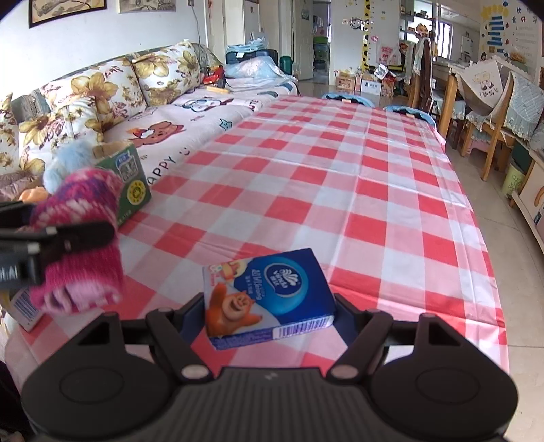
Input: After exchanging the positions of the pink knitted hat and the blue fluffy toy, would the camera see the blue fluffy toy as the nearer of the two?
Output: Yes
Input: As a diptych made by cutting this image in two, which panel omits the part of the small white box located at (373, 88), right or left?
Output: Left
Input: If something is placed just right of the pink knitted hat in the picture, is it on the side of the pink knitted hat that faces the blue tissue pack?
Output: Yes
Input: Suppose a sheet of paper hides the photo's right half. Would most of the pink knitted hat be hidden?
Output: No
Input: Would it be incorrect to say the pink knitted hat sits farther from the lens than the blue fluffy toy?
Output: Yes
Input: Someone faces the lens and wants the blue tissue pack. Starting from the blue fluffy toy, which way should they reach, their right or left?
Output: Left
